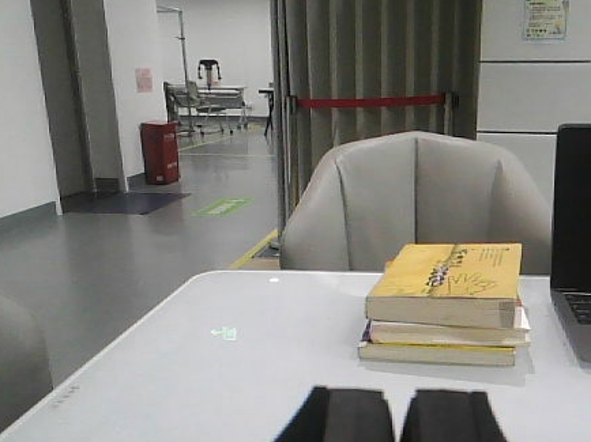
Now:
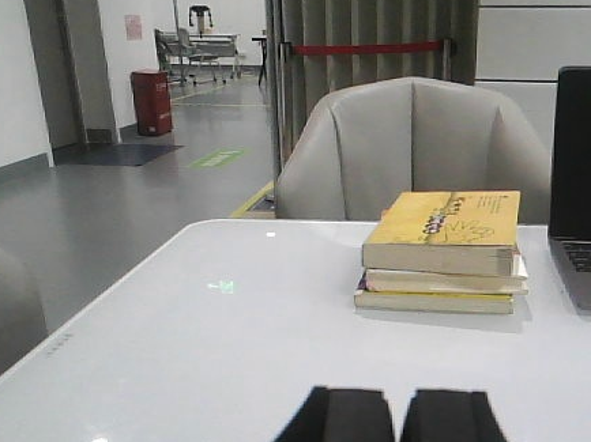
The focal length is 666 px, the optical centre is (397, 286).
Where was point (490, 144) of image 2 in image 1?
[492, 197]
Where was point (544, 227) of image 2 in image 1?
[546, 279]
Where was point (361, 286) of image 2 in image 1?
[365, 338]
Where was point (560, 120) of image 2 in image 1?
[560, 175]
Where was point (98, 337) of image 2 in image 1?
[103, 390]
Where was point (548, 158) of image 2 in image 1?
[548, 211]
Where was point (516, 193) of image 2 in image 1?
[518, 246]
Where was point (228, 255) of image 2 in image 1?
[233, 305]
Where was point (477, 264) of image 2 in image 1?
[479, 317]
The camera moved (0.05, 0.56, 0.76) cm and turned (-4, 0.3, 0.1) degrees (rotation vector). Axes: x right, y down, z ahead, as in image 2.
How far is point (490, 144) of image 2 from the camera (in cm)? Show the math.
In image 1: (492, 197)
Lens distortion: small
Corrected for the turn = (492, 197) rotated by (4, -0.3, -0.1) degrees = (489, 149)
Disparity in y = 149 − 144 = 5 px, too small to triangulate
Depth ≈ 115.5 cm
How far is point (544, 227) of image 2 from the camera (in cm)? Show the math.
In image 1: (546, 279)
Lens distortion: small
Corrected for the turn = (546, 279) rotated by (4, -0.3, -0.1) degrees = (543, 232)
Disparity in y = 232 − 227 = 5 px, too small to triangulate
Depth ≈ 90.1 cm
